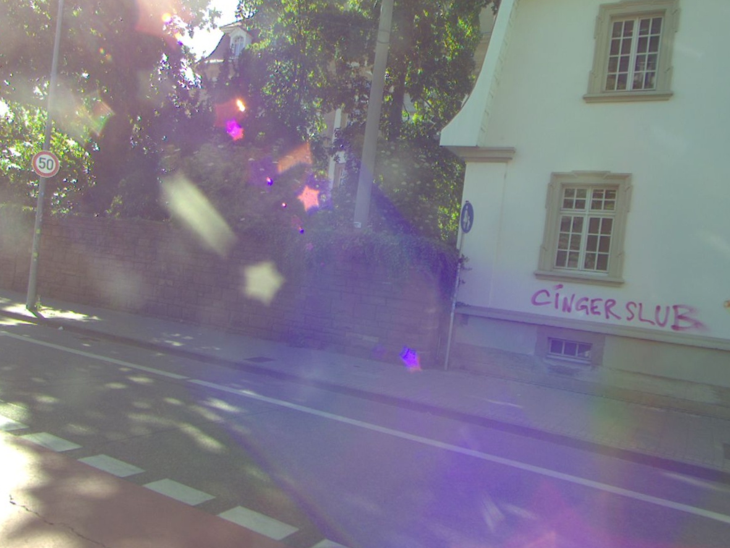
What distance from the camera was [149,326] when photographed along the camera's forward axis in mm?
13518

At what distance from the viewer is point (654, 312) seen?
36.0 ft

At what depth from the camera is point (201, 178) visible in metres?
14.8

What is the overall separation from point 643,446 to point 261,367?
226 inches

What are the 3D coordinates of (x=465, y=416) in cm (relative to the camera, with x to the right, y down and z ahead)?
(136, 188, 839)

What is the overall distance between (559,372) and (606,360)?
82cm

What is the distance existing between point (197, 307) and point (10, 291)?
755cm

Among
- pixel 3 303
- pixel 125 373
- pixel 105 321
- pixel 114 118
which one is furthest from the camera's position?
pixel 114 118

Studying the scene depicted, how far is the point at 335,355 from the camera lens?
1242 centimetres

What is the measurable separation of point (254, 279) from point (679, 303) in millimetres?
8506

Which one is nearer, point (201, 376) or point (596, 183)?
point (201, 376)

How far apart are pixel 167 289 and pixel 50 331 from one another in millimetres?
3591

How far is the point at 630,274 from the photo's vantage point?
11194mm

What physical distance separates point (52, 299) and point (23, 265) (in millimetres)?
1775

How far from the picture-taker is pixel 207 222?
14.0m

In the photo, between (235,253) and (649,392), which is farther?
(235,253)

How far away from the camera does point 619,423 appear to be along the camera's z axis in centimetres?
893

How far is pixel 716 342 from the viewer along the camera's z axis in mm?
10438

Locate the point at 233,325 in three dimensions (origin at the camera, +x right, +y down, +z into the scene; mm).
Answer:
(-3070, 1145, 14086)

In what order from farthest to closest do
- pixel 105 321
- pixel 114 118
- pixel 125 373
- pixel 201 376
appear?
pixel 114 118
pixel 105 321
pixel 201 376
pixel 125 373

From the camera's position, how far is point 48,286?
56.4 feet

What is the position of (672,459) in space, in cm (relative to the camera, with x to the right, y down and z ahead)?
(360, 209, 731)
